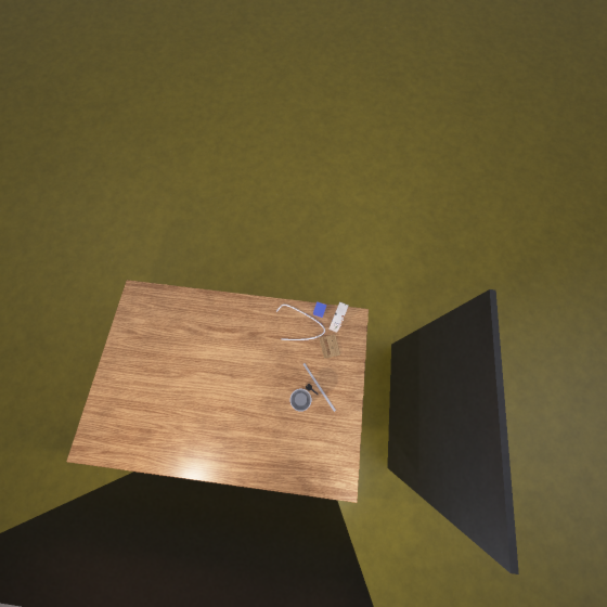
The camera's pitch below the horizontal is 73°.
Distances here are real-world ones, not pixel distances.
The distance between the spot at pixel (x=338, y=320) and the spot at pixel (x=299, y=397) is 331mm.
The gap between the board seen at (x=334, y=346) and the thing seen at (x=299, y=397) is 149mm.
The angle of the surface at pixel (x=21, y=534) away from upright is 0°.
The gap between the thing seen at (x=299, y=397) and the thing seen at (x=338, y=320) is 259mm.
